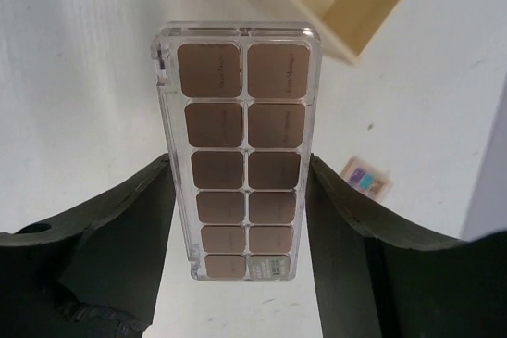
Q: Find the true width of the square glitter palette seen at column 239, row 82.
A: 0.050 m wide.
Q: Where along the depth axis is the square glitter palette seen at column 239, row 82, counting from the camera?
A: About 0.116 m.
